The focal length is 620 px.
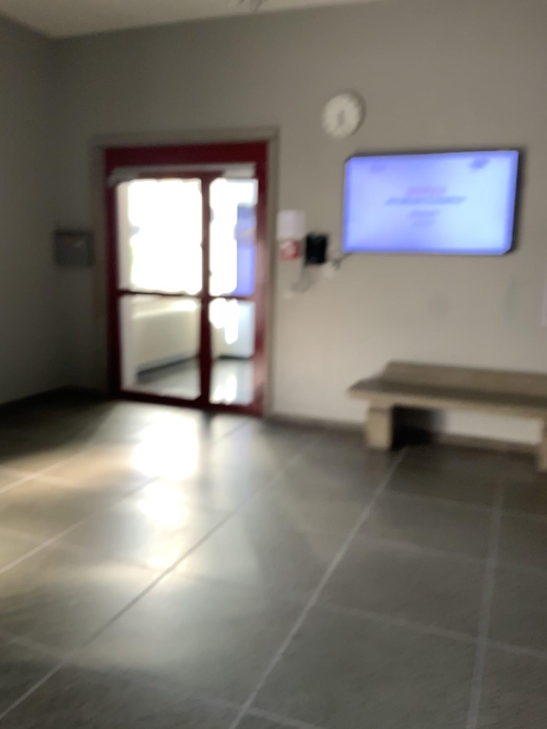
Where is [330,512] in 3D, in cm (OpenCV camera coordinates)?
(31, 85, 349)

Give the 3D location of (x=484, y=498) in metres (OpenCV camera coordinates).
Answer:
(1.26, 0.82, 3.72)

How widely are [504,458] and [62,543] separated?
3171 mm

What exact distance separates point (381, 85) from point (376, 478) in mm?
2978

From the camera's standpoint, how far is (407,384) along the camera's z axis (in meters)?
4.84

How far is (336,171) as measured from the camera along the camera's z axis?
16.4ft

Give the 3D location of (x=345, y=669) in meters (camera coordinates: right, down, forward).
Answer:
(0.24, 1.07, 2.16)

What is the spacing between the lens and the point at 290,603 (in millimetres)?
2551

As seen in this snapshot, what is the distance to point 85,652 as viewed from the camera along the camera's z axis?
7.36 feet

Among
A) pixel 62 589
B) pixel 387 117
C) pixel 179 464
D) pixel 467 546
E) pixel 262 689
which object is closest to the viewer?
pixel 262 689

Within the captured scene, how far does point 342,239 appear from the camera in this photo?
16.3 ft

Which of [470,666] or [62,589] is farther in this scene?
[62,589]

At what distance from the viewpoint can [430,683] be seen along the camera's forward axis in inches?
82.5

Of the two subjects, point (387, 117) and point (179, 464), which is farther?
point (387, 117)

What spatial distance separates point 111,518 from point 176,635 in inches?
44.9

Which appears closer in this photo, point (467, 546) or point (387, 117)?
point (467, 546)

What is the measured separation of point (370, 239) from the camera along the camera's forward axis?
16.1ft

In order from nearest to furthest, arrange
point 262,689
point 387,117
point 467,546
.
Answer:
point 262,689 → point 467,546 → point 387,117

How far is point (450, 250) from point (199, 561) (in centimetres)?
301

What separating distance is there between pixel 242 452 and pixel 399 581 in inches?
78.8

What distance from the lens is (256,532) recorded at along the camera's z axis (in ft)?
10.6

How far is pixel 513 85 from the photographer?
4.39 meters

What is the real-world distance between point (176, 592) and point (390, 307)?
305 centimetres
